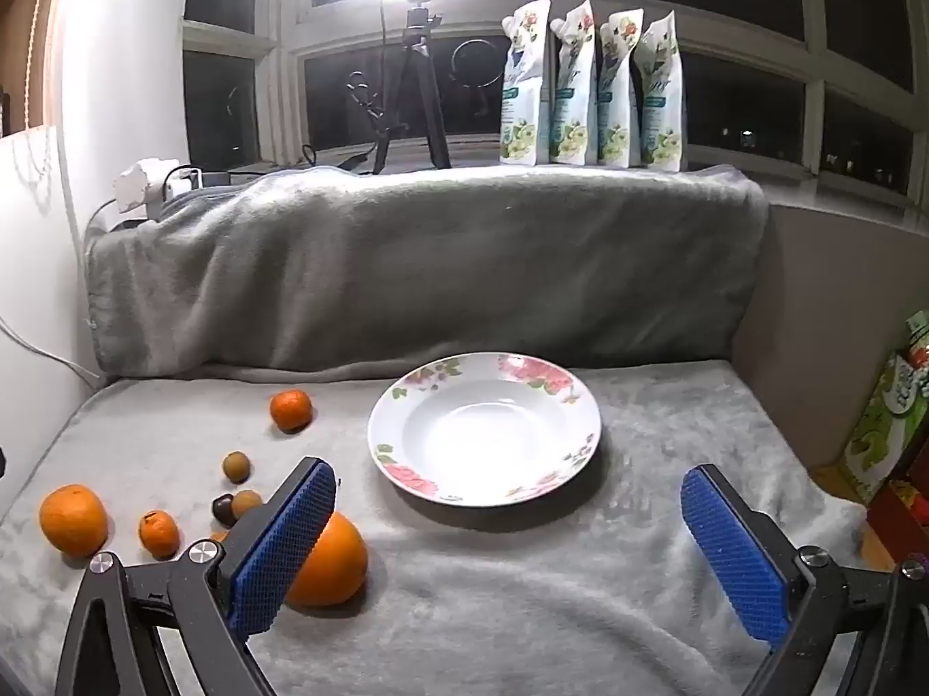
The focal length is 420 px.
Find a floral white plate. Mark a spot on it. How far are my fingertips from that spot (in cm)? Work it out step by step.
Where the fingertips would meet: pixel (508, 461), depth: about 12.9 cm
Floral white plate: pixel (481, 430), depth: about 34.0 cm
Forward = object depth - fingertip depth = 34.0 - 12.9 = 21.1 cm
Right of the fingertips: about -2.0 cm
Down from the fingertips: about 3.3 cm
Total distance = sqrt(forward^2 + right^2 + down^2) = sqrt(21.1^2 + (-2.0)^2 + 3.3^2) = 21.4 cm
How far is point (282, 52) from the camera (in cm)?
80.4
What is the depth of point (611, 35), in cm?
42.9
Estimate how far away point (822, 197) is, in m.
1.035
